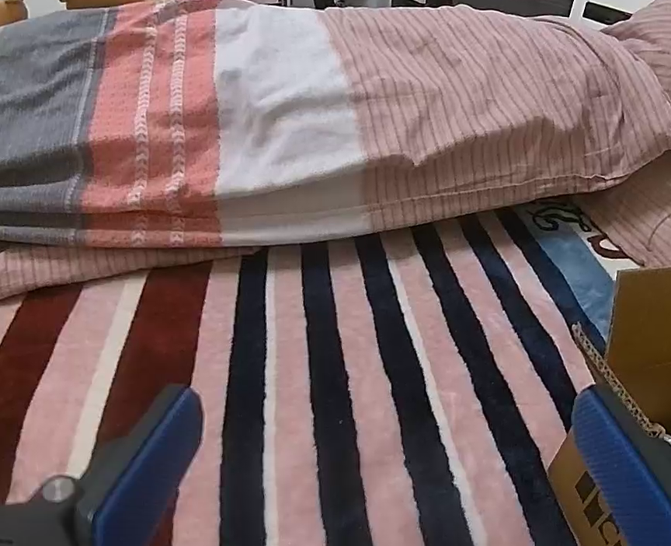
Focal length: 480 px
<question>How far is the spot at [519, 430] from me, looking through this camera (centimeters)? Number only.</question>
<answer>35.1</answer>
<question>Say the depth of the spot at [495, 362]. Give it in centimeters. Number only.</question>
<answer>41.6</answer>
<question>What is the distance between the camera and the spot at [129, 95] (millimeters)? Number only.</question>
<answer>506</answer>
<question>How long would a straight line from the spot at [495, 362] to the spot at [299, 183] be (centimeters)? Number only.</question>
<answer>27.1</answer>
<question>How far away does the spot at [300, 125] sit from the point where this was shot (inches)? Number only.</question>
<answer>20.1</answer>
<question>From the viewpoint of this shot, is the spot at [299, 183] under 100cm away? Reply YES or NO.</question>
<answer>YES</answer>
